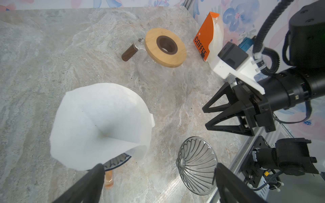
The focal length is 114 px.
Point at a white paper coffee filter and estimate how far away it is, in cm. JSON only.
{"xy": [100, 126], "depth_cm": 18.7}
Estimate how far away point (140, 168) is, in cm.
28.4
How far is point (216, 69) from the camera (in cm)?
18.3
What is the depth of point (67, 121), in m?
0.123
